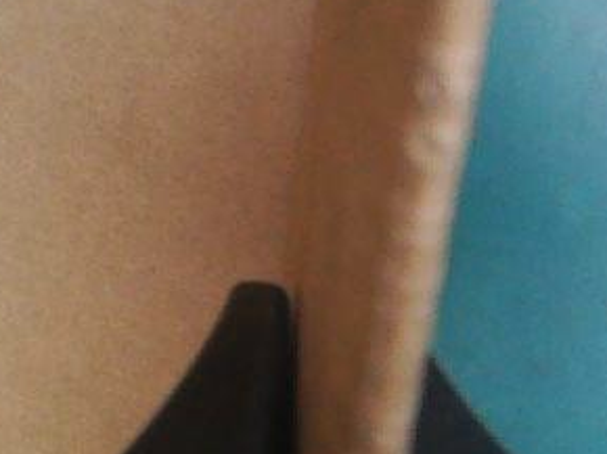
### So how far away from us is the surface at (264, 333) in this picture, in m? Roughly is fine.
0.11 m

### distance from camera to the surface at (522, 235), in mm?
192 mm

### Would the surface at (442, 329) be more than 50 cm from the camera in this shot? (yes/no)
no

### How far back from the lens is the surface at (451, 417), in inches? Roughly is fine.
4 in

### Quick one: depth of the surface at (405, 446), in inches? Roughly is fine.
3 in

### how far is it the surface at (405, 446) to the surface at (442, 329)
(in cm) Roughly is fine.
12 cm

